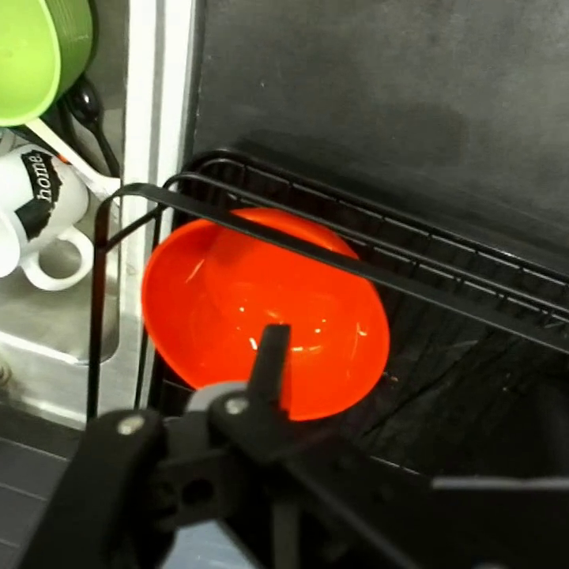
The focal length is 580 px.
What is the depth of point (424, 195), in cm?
35.8
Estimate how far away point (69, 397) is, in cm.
53.0
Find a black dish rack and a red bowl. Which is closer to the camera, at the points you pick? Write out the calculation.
Black dish rack: pixel (504, 322), depth: about 25.1 cm
Red bowl: pixel (230, 285), depth: about 35.0 cm
Compare the depths: 25.1 < 35.0
Closer: black dish rack
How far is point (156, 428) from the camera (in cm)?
10.5
